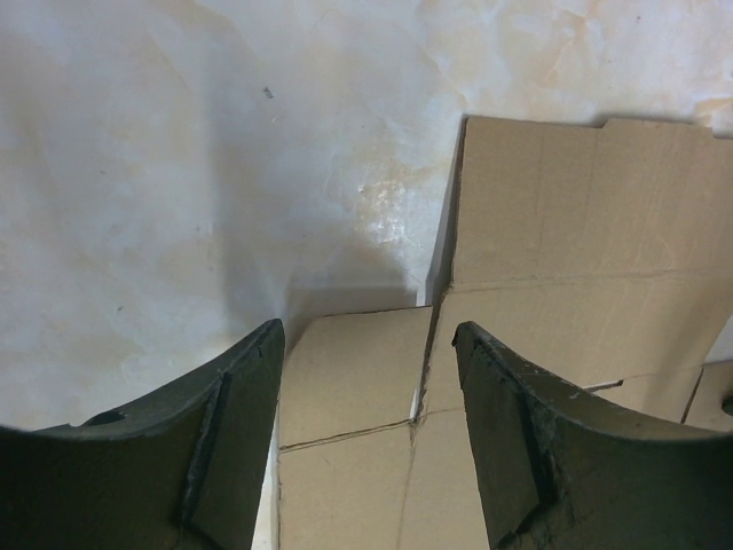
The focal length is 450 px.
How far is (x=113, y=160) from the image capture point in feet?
0.388

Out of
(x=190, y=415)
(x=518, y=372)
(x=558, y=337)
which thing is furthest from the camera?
(x=558, y=337)

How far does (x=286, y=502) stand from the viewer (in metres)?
0.182

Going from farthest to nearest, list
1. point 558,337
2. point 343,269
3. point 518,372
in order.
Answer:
point 558,337 → point 343,269 → point 518,372

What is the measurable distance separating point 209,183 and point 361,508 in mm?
153

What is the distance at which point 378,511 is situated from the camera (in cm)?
20.3

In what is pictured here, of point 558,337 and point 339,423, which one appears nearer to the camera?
point 339,423

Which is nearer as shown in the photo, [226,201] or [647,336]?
[226,201]

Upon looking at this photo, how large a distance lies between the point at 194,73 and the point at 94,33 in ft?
0.076

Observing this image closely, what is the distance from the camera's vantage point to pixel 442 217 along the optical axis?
158mm

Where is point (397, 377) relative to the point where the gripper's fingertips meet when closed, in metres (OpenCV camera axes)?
(0.009, 0.021, 0.029)

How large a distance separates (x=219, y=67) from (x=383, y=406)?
0.133m

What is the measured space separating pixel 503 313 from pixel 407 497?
98 mm

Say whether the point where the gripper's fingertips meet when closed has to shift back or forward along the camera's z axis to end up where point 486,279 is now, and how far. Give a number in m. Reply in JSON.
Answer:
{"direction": "forward", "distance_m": 0.026}

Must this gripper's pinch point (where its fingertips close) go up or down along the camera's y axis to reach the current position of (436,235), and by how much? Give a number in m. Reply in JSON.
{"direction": "up", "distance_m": 0.034}

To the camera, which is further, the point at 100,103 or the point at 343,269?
the point at 343,269

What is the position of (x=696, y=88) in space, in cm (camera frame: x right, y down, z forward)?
(12.9, -7.4, 17.6)

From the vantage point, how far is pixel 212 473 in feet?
0.279

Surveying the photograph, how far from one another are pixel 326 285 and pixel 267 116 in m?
0.057

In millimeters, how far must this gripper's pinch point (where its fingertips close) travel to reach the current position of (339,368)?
27

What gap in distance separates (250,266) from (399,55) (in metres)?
0.079

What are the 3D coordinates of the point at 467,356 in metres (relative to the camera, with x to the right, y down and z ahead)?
(0.029, 0.025, 0.135)

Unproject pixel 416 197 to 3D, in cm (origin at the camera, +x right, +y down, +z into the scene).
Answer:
(1.5, -2.6, 15.2)

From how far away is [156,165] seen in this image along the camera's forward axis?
12.2 cm

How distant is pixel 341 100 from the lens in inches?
5.21

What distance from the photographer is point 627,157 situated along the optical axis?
0.580ft

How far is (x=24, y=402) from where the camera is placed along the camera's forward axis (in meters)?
0.133
